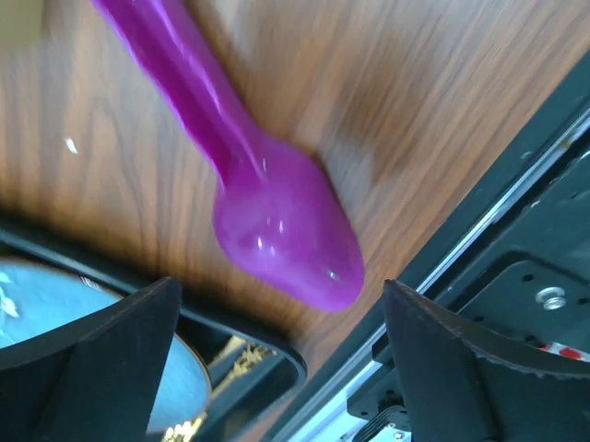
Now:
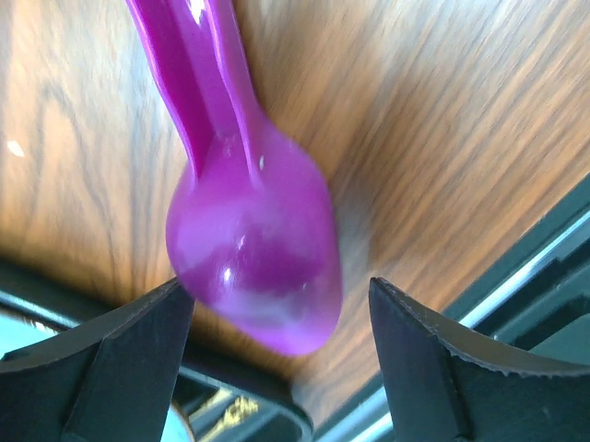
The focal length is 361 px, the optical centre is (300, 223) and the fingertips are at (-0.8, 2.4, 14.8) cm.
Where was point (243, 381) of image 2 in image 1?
[251, 331]
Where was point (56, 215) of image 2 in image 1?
[99, 198]
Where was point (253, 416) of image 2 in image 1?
[260, 366]
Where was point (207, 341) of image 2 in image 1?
[219, 298]
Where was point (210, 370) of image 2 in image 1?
[224, 321]
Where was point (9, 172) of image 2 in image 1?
[65, 166]
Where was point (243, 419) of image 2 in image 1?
[250, 369]
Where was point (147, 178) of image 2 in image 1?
[170, 165]
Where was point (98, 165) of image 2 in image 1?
[132, 157]
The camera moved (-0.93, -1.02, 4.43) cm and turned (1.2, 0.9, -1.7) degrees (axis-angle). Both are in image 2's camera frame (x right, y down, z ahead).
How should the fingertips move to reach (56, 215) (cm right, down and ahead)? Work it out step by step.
Match in image 1: (99, 198)
Lens distortion: small
With the camera's turn undone = (99, 198) rotated by (-1.2, -0.9, 1.7) degrees = (93, 199)
Shift in x = 93 - 56 = 37 px
Pixels from centre = 93 - 300 = -207 px
Depth = (focal length × move right - pixels from centre × move ahead) / shift = (361 × (-0.93) - (-207) × 4.43) / 37 = (-335.73 - (-917.01)) / 37 = 581.28 / 37 = 15.7 cm
Right of the camera ≈ -10.8 cm
Down from the camera ≈ -0.4 cm
Offset = (right, down, depth) - fingertips = (-10.8, -0.4, 15.7) - (-0.8, 2.4, 14.8) = (-10.0, -2.8, 0.9) cm
If I closed now, would that point be between the fingertips? no
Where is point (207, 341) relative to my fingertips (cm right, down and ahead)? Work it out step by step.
Match in image 1: (219, 298)
Lens distortion: small
With the camera's turn undone = (219, 298) rotated by (-1.2, -0.9, 1.7) degrees = (210, 304)
Shift in y = 304 - 341 = -37 px
Pixels from centre = 304 - 223 = 81 px
Depth = (focal length × move down - pixels from centre × move ahead) / shift = (361 × (-1.02) - 81 × 4.43) / (-37) = (-368.22 - 358.83) / (-37) = -727.05 / (-37) = 19.6 cm
Right of the camera = (x - centre x) × depth / focal length = (207 - 300) × 19.6 / 361 = -5.0 cm
Down from the camera = (y - centre y) × depth / focal length = (341 - 223) × 19.6 / 361 = 6.4 cm
Offset = (right, down, depth) - fingertips = (-5.0, 6.4, 19.6) - (-0.8, 2.4, 14.8) = (-4.2, 4.0, 4.8) cm
If I closed now, would that point be between the fingertips? no
